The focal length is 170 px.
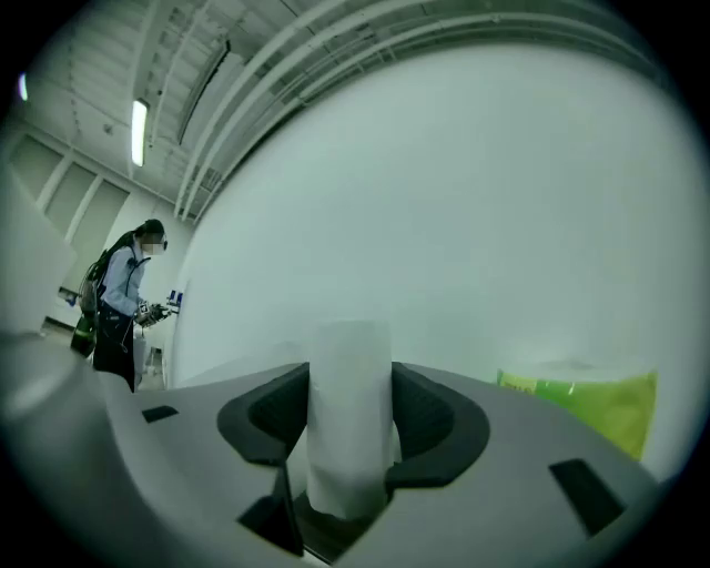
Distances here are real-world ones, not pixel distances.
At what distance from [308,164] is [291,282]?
0.291 m

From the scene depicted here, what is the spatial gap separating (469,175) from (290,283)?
255 millimetres

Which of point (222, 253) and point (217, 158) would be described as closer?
point (222, 253)

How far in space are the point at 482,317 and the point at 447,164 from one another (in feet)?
0.554

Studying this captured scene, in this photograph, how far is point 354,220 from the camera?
198mm

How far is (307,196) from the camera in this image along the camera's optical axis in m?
0.280

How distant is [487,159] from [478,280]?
5.70 inches

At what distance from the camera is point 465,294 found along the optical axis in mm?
115

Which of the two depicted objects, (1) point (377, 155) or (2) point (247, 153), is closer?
(1) point (377, 155)

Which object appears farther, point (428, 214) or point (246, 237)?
point (246, 237)

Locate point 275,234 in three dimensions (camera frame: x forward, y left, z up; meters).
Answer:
(0.297, 0.151, 0.088)

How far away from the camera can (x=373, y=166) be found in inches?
8.47

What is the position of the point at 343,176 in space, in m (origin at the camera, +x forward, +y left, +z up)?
(0.244, 0.018, 0.167)

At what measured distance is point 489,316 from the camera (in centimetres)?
10.1

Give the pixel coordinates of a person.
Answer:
(120, 305)

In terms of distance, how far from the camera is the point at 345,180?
237mm

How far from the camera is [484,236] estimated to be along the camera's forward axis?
118 millimetres

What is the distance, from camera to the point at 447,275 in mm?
126
